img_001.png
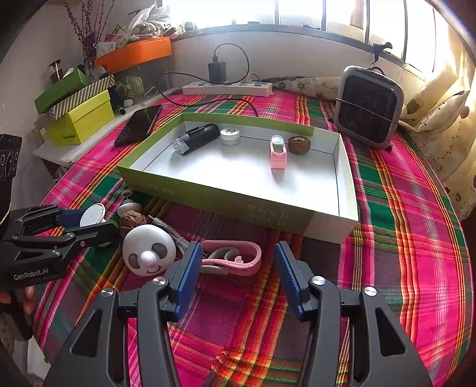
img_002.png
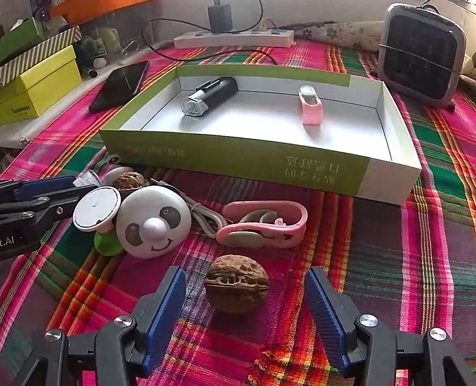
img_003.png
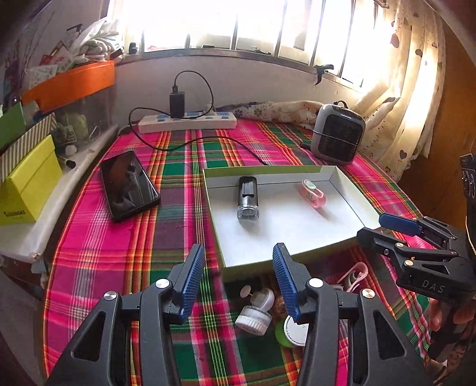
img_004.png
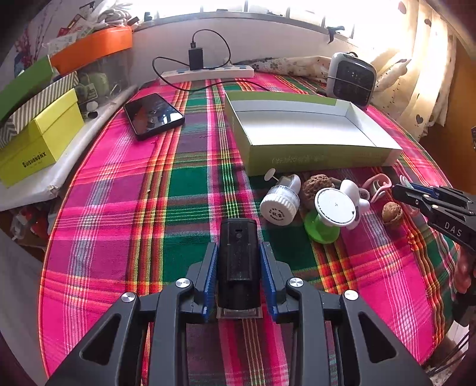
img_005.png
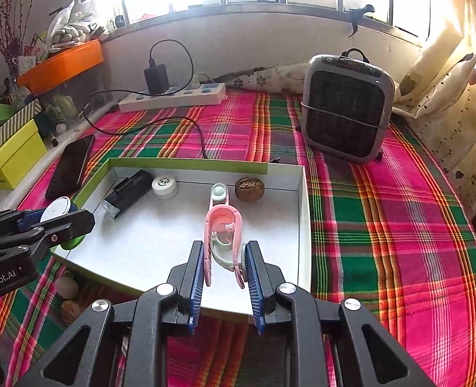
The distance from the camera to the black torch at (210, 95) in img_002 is 24cm.
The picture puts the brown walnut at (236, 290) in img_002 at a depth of 11cm.
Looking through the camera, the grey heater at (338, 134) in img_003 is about 34cm away.
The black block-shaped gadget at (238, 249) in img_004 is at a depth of 11cm.
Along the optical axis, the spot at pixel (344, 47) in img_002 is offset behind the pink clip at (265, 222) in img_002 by 31cm.
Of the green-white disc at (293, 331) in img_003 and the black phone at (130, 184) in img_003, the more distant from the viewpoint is the black phone.
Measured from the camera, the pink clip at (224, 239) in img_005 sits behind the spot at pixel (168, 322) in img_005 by 6cm.
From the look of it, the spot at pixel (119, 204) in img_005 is 22cm from the camera.
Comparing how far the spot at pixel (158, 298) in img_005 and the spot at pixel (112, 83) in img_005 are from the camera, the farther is the spot at pixel (112, 83) in img_005.
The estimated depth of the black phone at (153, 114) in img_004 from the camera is 24cm.
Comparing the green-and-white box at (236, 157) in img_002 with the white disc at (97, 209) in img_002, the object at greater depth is the green-and-white box.
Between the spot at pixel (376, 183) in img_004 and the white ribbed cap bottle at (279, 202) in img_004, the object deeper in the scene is the spot at pixel (376, 183) in img_004.
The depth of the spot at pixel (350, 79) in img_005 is 20cm.
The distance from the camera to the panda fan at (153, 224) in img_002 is 13cm.
